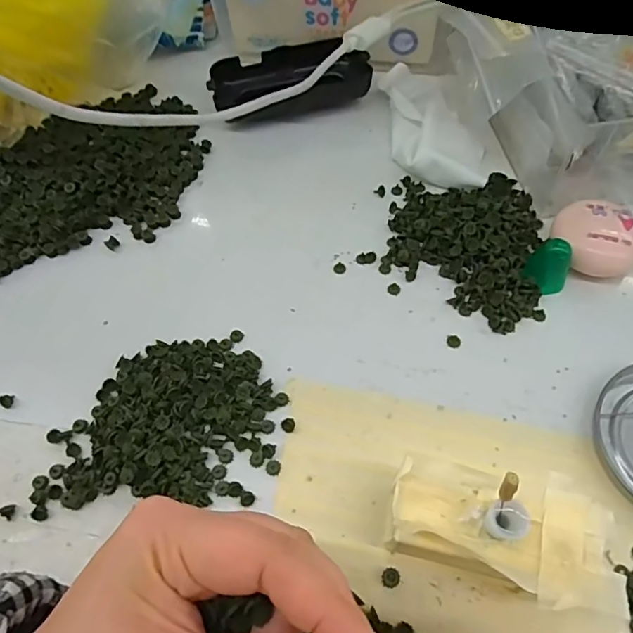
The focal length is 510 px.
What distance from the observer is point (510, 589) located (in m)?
0.217

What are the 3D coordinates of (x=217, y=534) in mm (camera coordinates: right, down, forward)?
(-29, 64, 152)

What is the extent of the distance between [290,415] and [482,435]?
0.095 metres

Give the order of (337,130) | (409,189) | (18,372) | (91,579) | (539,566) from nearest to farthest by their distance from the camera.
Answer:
(91,579) < (539,566) < (18,372) < (409,189) < (337,130)

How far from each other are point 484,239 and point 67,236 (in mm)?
251

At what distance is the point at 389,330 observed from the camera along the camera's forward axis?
28.2 centimetres

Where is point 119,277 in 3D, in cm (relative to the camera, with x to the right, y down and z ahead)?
(-11.8, -2.3, 30.8)

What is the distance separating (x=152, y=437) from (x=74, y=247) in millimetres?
143

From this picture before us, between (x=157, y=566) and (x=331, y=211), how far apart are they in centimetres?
23.3

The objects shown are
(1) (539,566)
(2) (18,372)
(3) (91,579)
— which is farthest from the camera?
(2) (18,372)

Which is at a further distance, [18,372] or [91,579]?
[18,372]

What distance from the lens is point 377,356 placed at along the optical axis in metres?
0.275

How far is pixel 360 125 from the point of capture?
36.6 centimetres

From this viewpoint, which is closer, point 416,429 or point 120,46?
point 416,429

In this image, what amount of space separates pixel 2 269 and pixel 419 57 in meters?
0.320

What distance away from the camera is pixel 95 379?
0.885 ft

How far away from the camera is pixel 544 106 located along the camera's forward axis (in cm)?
29.8

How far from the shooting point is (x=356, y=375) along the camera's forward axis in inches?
10.60

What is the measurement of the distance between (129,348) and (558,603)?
0.743ft

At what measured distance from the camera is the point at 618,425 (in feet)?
0.822

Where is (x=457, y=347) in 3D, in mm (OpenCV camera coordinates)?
(76, 17, 276)

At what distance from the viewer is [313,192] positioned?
1.104 ft
